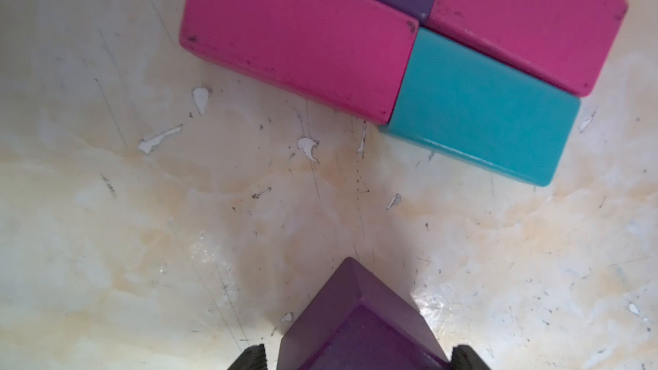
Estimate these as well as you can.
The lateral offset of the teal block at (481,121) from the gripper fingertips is 40 millimeters to the right.
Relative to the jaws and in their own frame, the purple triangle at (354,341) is 0 millimeters to the left, 15 millimeters up and 4 millimeters back.
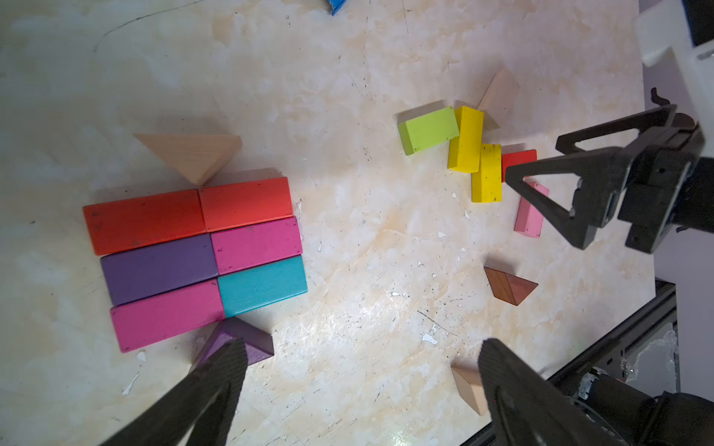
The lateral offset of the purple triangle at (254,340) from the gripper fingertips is 75 millimeters to the left.
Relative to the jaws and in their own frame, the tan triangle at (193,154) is 102 millimeters to the left, 49 millimeters up and 90 millimeters forward.
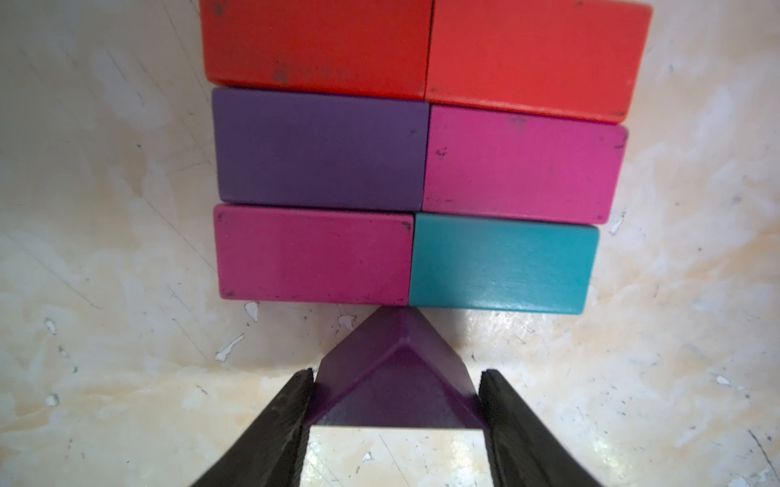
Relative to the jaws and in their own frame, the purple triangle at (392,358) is 0 millimeters to the left, 25 millimeters up and 10 millimeters back.
